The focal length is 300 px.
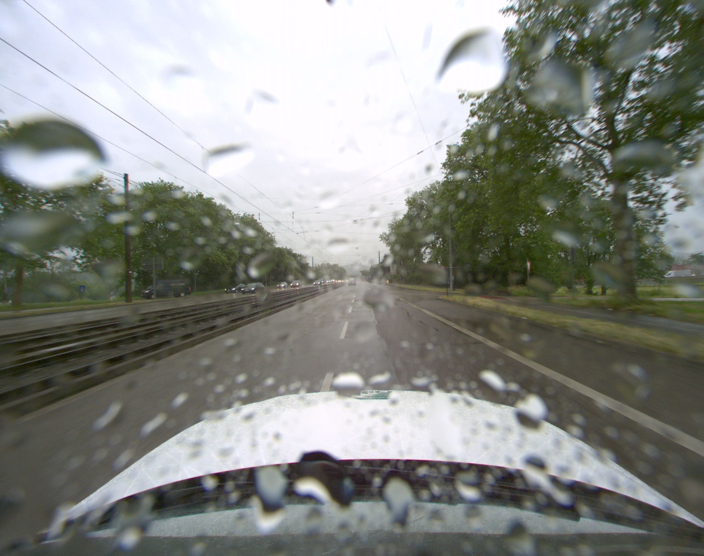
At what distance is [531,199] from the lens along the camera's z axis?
15.7 metres

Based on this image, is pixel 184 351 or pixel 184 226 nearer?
pixel 184 351

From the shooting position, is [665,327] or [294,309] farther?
[294,309]

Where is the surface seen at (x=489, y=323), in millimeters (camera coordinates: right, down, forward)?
(4347, 1427, 9287)

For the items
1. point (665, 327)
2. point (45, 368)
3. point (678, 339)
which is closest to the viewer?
point (678, 339)

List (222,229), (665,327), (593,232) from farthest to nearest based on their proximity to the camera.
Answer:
(222,229) > (593,232) > (665,327)

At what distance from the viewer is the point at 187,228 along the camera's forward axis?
51456 mm

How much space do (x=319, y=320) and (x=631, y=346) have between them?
8.56 metres

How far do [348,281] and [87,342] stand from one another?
206ft

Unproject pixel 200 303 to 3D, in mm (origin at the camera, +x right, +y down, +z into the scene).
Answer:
(-9881, 1670, 20066)

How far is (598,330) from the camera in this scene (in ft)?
23.0

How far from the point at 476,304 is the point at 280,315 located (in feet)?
30.4

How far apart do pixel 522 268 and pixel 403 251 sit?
28871 millimetres

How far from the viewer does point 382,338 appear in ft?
24.5

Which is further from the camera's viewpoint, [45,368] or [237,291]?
[237,291]

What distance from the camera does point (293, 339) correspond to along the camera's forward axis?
7560mm

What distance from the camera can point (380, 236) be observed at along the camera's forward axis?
79583 mm

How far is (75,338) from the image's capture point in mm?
8795

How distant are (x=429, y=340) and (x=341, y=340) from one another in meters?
2.13

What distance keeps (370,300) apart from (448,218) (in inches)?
871

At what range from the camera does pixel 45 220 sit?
24.3 metres

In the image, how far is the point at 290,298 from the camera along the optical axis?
25.9 m

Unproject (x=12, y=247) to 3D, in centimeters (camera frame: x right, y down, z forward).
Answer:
(-2562, -232, 2381)
